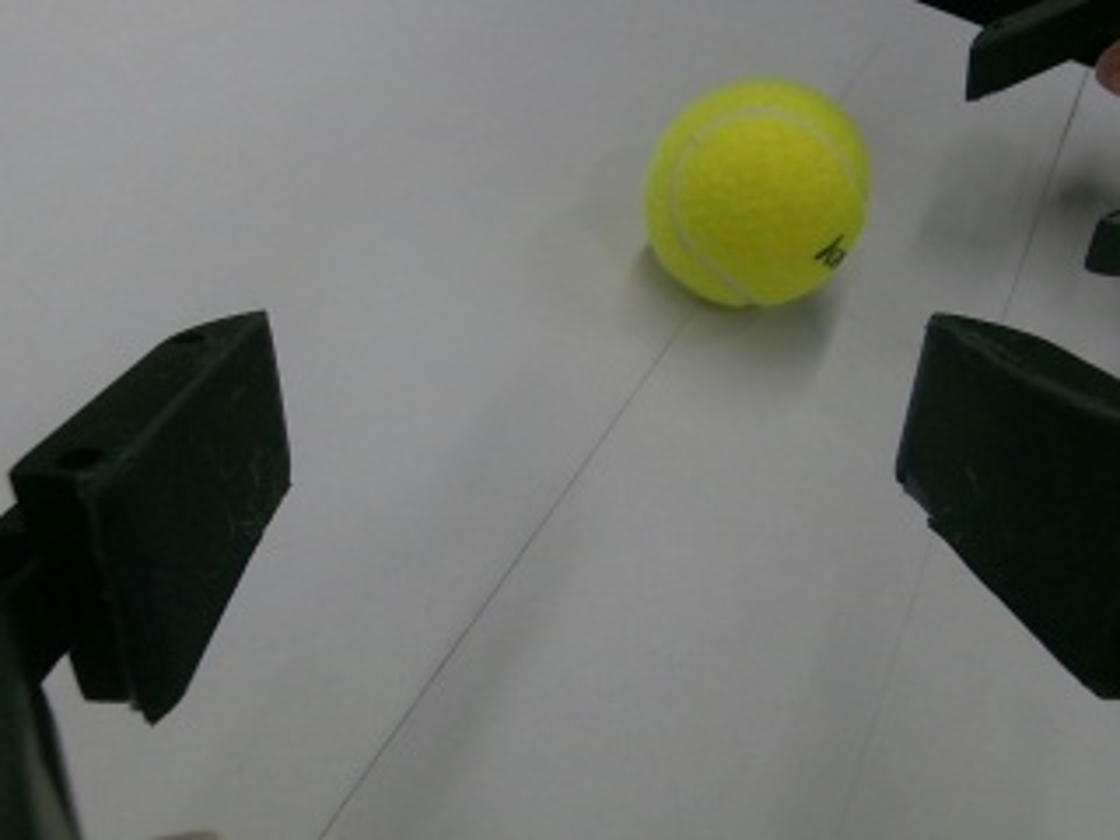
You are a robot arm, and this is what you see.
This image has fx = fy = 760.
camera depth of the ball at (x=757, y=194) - 20.2 cm.
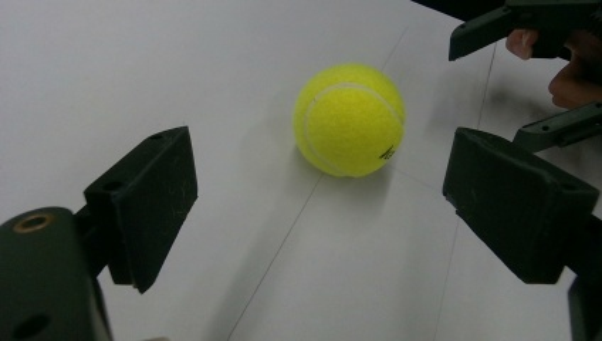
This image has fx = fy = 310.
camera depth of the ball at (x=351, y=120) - 15.5 cm.
